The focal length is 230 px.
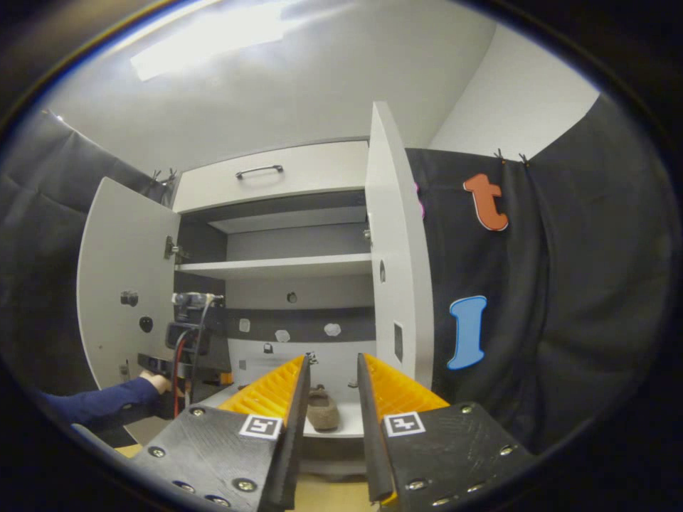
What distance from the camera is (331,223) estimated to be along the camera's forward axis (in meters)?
0.705

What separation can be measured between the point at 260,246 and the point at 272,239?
0.165 feet

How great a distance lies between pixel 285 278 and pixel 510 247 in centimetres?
80.8

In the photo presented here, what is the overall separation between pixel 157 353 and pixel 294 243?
53.0cm

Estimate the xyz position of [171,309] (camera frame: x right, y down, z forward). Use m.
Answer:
(-0.392, 0.139, 0.407)

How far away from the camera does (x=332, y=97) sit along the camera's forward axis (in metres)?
1.342

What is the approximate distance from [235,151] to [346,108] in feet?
3.545

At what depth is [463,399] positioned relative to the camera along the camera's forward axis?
2.027 feet

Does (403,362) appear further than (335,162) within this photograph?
No

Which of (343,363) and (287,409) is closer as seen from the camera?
(287,409)

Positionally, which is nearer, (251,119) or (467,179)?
(467,179)

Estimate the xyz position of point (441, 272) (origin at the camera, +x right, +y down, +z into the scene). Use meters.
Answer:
(0.334, 0.059, 0.711)

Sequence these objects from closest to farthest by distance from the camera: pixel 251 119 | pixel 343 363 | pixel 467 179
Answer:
1. pixel 343 363
2. pixel 467 179
3. pixel 251 119

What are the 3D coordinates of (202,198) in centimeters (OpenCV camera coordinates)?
(-33.4, -16.2, 46.4)

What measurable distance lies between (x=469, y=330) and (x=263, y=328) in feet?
2.275

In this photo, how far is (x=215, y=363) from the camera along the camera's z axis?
21.59 inches

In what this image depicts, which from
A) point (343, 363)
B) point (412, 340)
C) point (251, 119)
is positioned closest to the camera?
point (412, 340)

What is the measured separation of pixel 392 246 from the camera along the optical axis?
221 millimetres

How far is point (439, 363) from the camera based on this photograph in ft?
2.195

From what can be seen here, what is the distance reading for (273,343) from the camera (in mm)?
645

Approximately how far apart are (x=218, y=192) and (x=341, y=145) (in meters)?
0.317

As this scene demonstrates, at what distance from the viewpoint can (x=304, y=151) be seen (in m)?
0.479

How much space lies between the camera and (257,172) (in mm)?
471
